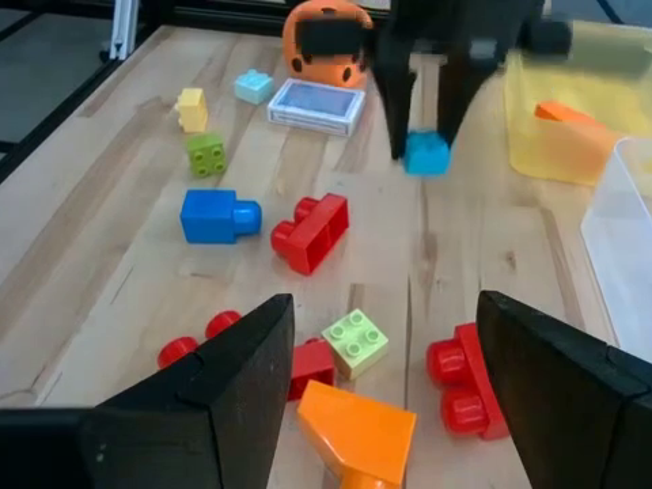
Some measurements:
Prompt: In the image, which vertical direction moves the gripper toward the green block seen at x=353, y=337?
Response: down

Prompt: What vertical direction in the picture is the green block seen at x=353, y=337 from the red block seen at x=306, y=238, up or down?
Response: down

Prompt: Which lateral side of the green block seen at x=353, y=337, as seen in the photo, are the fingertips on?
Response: right

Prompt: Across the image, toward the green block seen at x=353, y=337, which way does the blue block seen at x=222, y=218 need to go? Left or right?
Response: right

